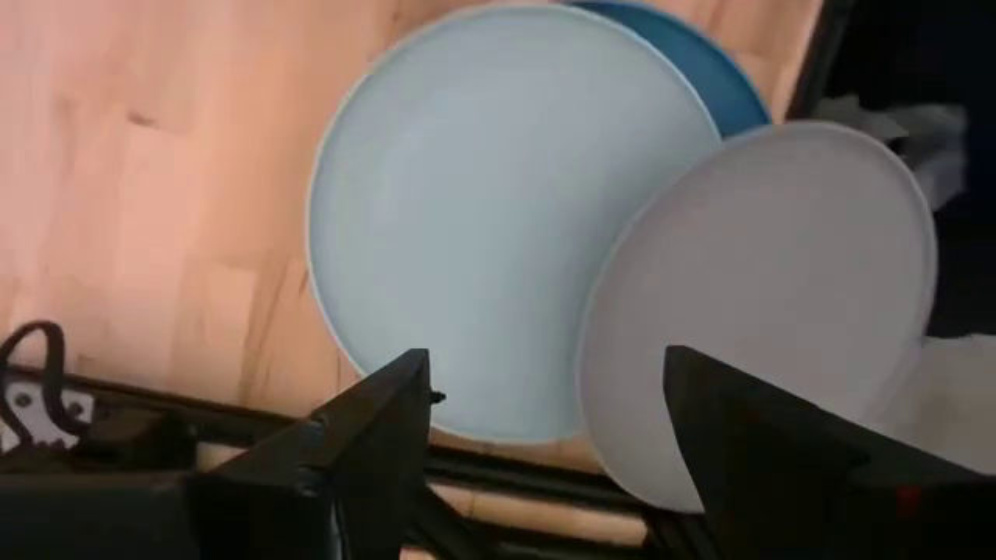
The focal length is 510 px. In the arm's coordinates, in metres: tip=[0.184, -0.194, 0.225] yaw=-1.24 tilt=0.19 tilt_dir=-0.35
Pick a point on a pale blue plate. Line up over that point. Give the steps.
Pale blue plate: pixel (498, 220)
Spot straight below the gripper: (477, 245)
Error right in the image ≈ 0.014 m
Error up in the image ≈ 0.016 m
Image right, in the arm's axes = (cos(yaw), sin(yaw)) = (cos(-1.24), sin(-1.24)) = (0.325, -0.946)
Image up, in the arm's axes = (-sin(yaw), cos(yaw)) = (0.946, 0.325)
Move = error right × image right + error up × image up = 0.014 × (0.325, -0.946) + 0.016 × (0.946, 0.325) = (0.020, -0.008) m
Target = tip + move = (0.184, -0.194) + (0.020, -0.008) = (0.204, -0.202) m
Length of the move = √(0.020² + (-0.008)²) = 0.022 m
Lined up to begin with (within 0.02 m)? 0.022 ≥ 0.02, so no
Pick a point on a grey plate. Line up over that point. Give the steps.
Grey plate: pixel (769, 296)
Spot straight below the gripper: (477, 245)
Error right in the image ≈ 0.200 m
Error up in the image ≈ -0.038 m
Image right, in the arm's axes = (cos(yaw), sin(yaw)) = (cos(-1.24), sin(-1.24)) = (0.325, -0.946)
Image up, in the arm's axes = (-sin(yaw), cos(yaw)) = (0.946, 0.325)
Move = error right × image right + error up × image up = 0.200 × (0.325, -0.946) + (-0.038) × (0.946, 0.325) = (0.029, -0.202) m
Target = tip + move = (0.184, -0.194) + (0.029, -0.202) = (0.213, -0.396) m
Length of the move = √(0.029² + (-0.202)²) = 0.204 m
Lined up to begin with (within 0.02 m)? 0.204 ≥ 0.02, so no
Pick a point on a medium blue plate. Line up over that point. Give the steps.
Medium blue plate: pixel (708, 61)
Spot straight below the gripper: (477, 245)
Error right in the image ≈ 0.146 m
Error up in the image ≈ 0.115 m
Image right, in the arm's axes = (cos(yaw), sin(yaw)) = (cos(-1.24), sin(-1.24)) = (0.325, -0.946)
Image up, in the arm's axes = (-sin(yaw), cos(yaw)) = (0.946, 0.325)
Move = error right × image right + error up × image up = 0.146 × (0.325, -0.946) + 0.115 × (0.946, 0.325) = (0.156, -0.101) m
Target = tip + move = (0.184, -0.194) + (0.156, -0.101) = (0.340, -0.295) m
Length of the move = √(0.156² + (-0.101)²) = 0.186 m
Lined up to begin with (within 0.02 m)? 0.186 ≥ 0.02, so no
